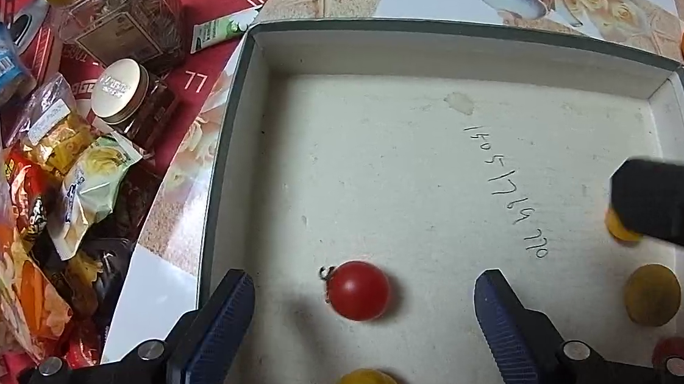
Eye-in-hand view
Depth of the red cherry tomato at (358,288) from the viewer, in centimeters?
About 12.3cm.
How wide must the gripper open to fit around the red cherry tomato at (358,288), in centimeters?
About 2.2cm.
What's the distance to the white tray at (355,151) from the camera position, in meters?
About 0.158m.
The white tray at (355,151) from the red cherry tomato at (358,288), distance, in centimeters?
About 6.0cm.
